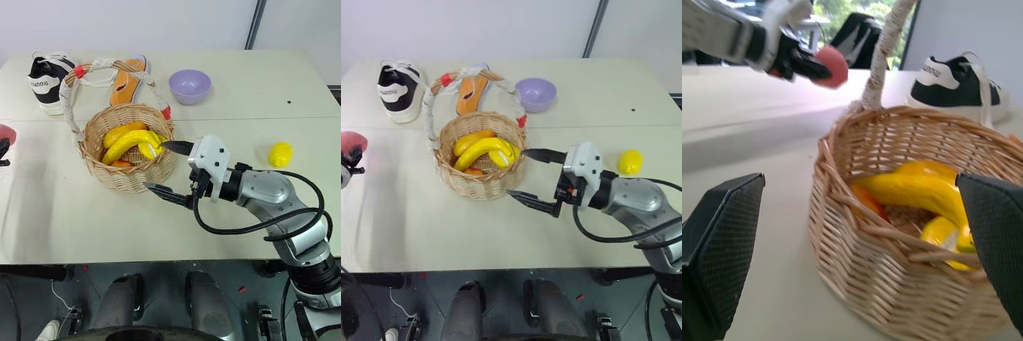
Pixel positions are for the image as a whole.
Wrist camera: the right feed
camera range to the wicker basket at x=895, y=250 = 0.164 m
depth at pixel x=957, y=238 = 0.208 m
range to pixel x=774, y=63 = 0.363 m
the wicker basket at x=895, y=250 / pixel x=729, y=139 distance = 0.304 m
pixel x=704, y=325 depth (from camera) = 0.059 m
